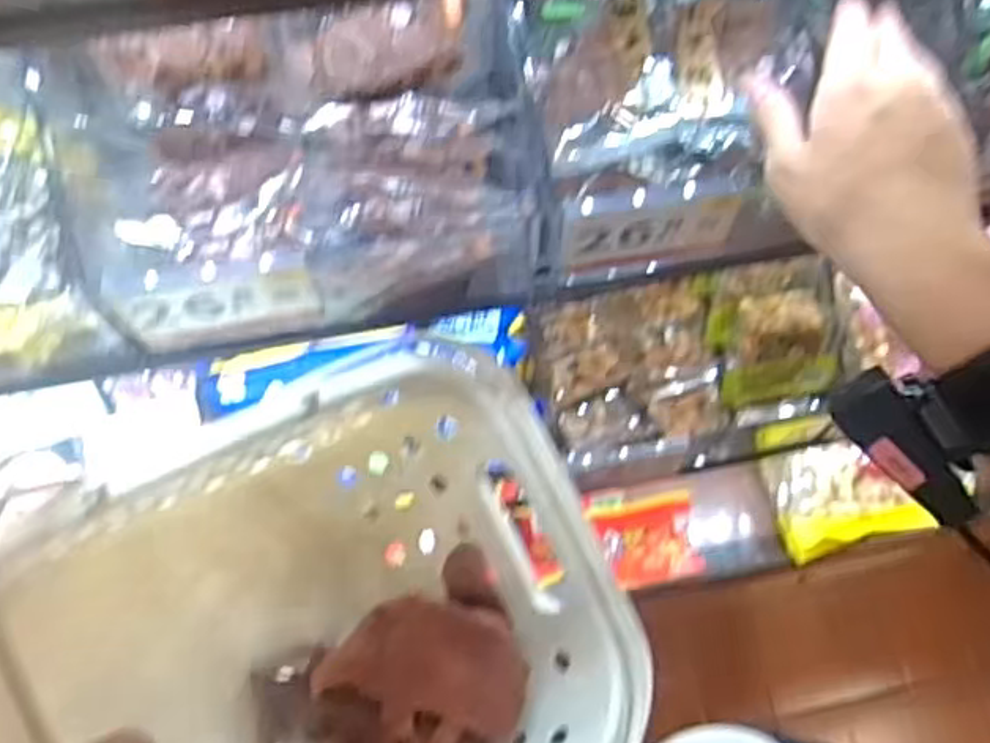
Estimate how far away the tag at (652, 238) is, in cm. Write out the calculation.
Edge pixels: (562, 246), (736, 220)
Real size: about 9.4 cm
Size in the image = sqrt((736 - 562)^2 + (246 - 220)^2) = 176 px
Focal length: about 990 px
Depth = focal length * real size / size in the image = 990 * 9.4 / 176 = 52.9 cm
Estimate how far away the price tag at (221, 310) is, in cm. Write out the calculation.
Edge pixels: (128, 328), (321, 294)
Real size: about 9.7 cm
Size in the image = sqrt((321 - 128)^2 + (328 - 294)^2) = 196 px
Depth = focal length * real size / size in the image = 990 * 9.7 / 196 = 49.0 cm
